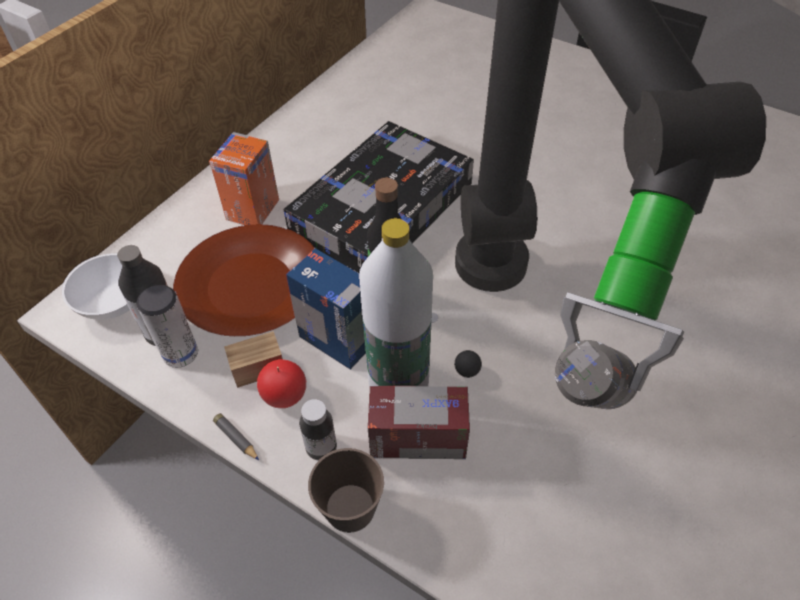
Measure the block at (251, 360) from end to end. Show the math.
True size ≈ 7.3 cm
Endpoints: (230, 367), (280, 351)
Apparent size = √((280 − 230)² + (367 − 351)²) = 52 px
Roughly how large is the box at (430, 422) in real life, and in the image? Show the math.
True size ≈ 12.7 cm
Endpoints: (368, 422), (469, 422)
Apparent size = 469 − 368 = 101 px
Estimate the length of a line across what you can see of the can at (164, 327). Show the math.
True size ≈ 5.2 cm
Endpoints: (150, 334), (185, 318)
Apparent size = √((185 − 150)² + (334 − 318)²) = 38 px
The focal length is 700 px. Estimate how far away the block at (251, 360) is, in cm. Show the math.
Distance = focal length × true size / apparent size = 700 × 7.3 / 52 = 98.3 cm
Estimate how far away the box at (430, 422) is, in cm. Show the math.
Distance = focal length × true size / apparent size = 700 × 12.7 / 101 = 88.0 cm
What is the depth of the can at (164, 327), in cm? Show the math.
Distance = focal length × true size / apparent size = 700 × 5.2 / 38 = 95.8 cm
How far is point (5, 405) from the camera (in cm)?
179.2
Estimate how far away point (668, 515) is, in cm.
88.8
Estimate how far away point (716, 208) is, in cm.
123.5
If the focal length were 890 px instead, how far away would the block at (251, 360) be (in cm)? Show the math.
Distance = focal length × true size / apparent size = 890 × 7.3 / 52 = 124.9 cm
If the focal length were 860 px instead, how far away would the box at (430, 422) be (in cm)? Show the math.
Distance = focal length × true size / apparent size = 860 × 12.7 / 101 = 108.1 cm
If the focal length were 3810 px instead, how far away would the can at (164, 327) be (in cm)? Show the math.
Distance = focal length × true size / apparent size = 3810 × 5.2 / 38 = 521.4 cm
